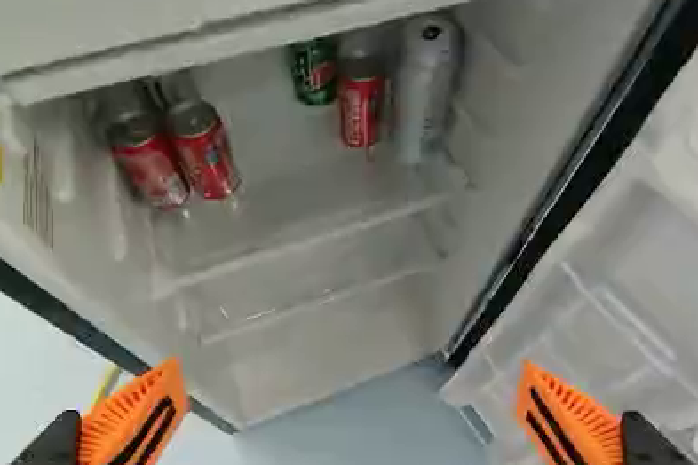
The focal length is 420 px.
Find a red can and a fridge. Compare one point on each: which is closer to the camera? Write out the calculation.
Red can: at (203, 149), depth ≈ 43.7 cm
Fridge: at (645, 215), depth ≈ 27.9 cm
Comparison: 27.9 < 43.7
Answer: fridge
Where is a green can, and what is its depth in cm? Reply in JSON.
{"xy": [315, 55], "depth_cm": 52.0}
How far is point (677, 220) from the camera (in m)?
0.26
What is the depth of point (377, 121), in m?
0.53
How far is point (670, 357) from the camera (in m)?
0.30
